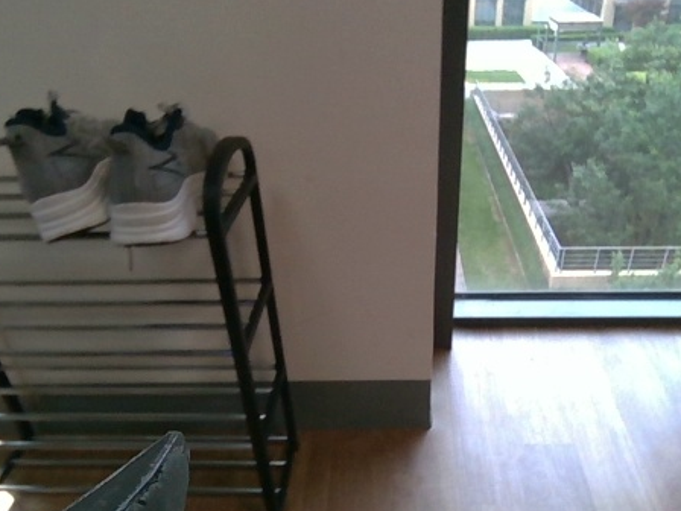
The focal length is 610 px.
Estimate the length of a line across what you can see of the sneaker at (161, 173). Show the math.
Actual size ≈ 15.1 cm
Opposite edges: (159, 242), (164, 111)
Size in the image = √((164 - 159)² + (242 - 111)²) = 131 px
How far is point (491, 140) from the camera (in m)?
1.22
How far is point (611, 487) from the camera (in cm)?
100.3
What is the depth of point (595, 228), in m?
1.33
